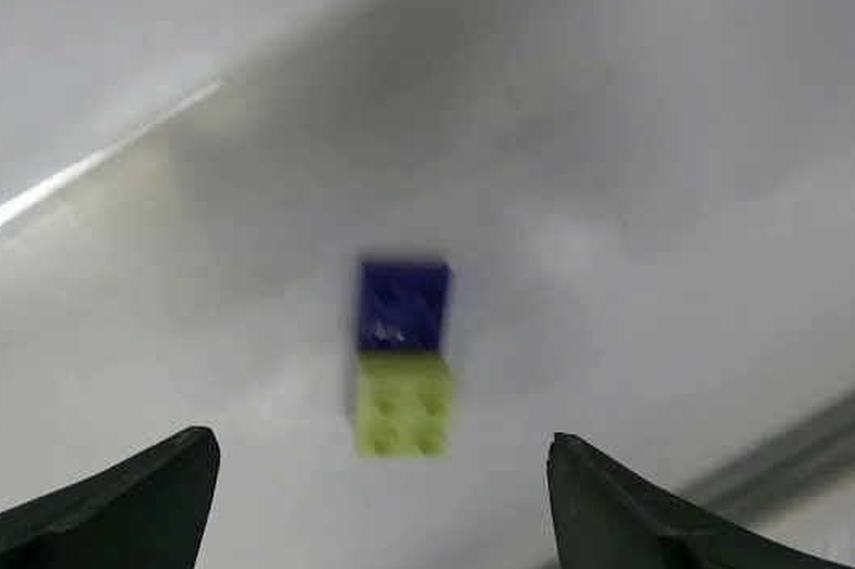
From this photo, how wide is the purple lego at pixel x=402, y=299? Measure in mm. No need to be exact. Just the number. 30
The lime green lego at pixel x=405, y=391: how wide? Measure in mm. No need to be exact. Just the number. 33
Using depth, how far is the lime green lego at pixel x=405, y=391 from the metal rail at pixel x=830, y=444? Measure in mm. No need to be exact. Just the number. 224
